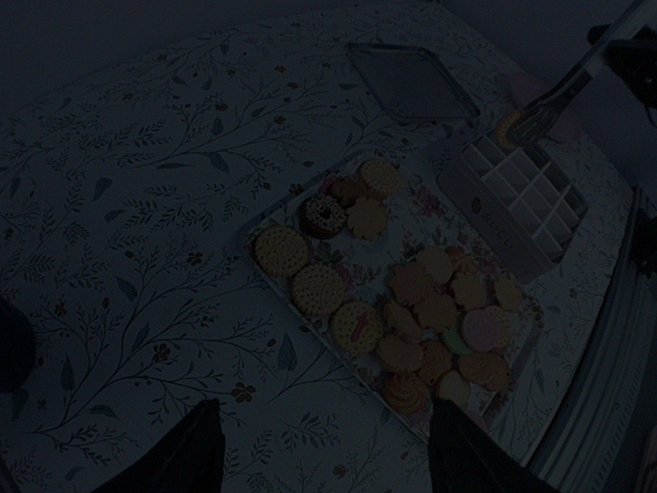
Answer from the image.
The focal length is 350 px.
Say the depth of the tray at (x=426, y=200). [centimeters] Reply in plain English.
Depth: 39.6 centimetres.
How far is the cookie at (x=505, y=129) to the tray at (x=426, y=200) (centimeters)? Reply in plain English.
The distance is about 12.7 centimetres.
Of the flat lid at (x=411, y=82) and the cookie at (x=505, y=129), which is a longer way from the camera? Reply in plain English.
Probably the flat lid.
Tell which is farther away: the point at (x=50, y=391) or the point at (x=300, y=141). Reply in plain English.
the point at (x=300, y=141)
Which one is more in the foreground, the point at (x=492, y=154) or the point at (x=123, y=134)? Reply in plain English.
The point at (x=123, y=134) is the nearer one.
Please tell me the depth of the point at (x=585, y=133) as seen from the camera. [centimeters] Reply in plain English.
Estimated at 66.1 centimetres.
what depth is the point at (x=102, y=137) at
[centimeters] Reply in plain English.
It's 33.7 centimetres away.
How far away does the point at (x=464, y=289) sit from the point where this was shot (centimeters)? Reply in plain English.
The depth is 33.8 centimetres.
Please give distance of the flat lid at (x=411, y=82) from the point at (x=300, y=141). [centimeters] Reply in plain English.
approx 24.6 centimetres
